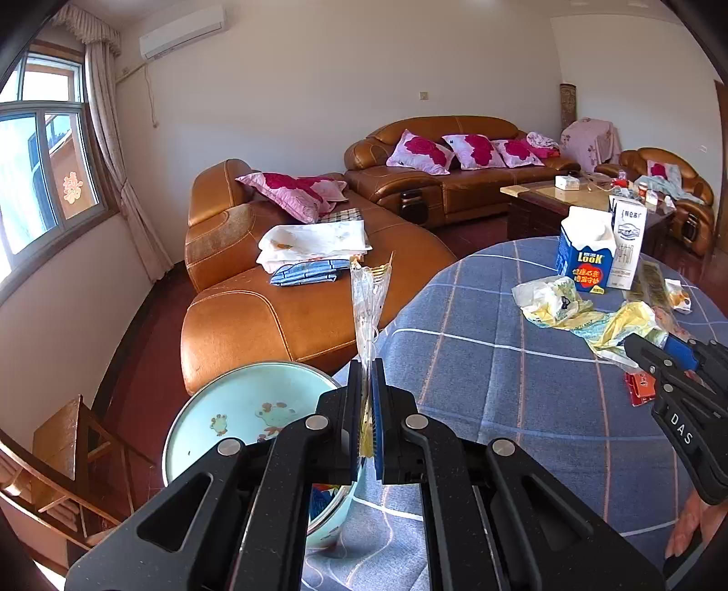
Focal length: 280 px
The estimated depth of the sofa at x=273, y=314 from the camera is 0.81 m.
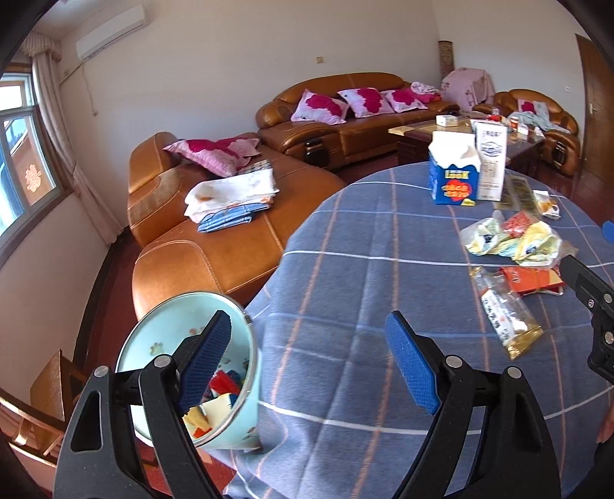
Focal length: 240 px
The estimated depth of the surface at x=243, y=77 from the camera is 1.93 m.
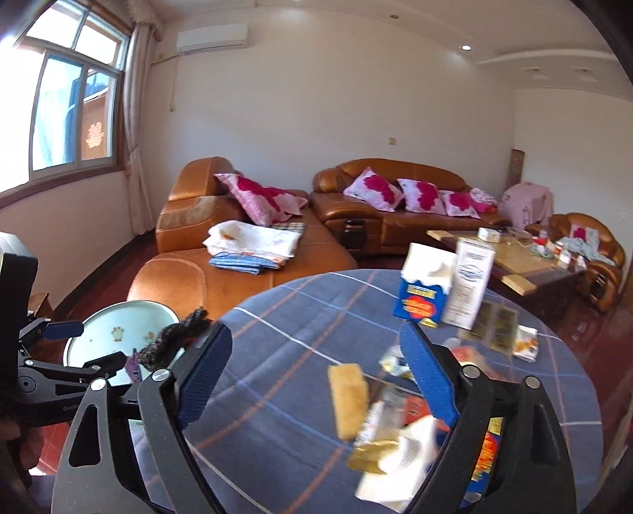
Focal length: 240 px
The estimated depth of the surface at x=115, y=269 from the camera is 1.68 m.
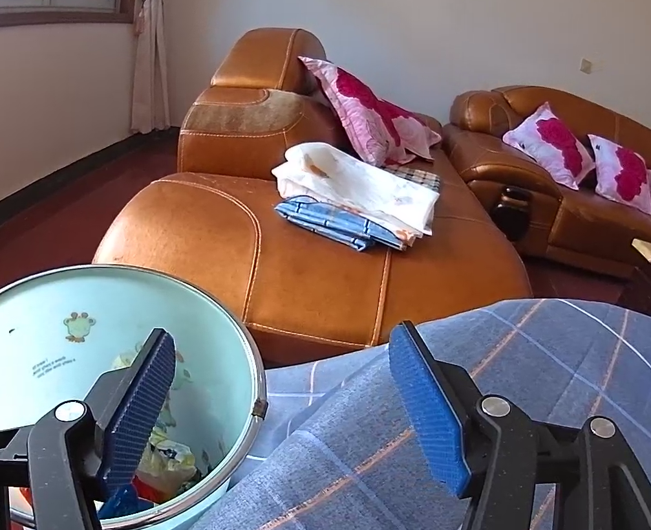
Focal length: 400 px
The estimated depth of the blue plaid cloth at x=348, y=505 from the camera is 0.15 m.
